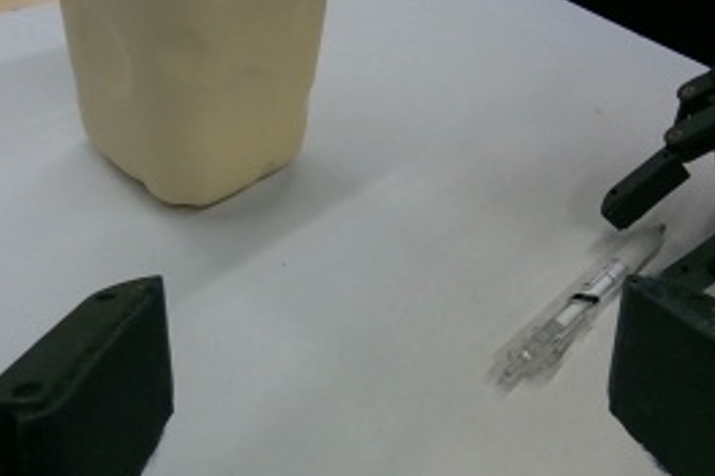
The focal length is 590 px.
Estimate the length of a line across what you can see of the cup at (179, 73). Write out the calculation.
True size ≈ 9.7 cm
Opposite edges: (74, 73), (314, 73)
Apparent size = 314 − 74 = 240 px
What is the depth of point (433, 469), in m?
0.200
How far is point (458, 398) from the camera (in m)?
0.221
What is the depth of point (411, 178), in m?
0.308
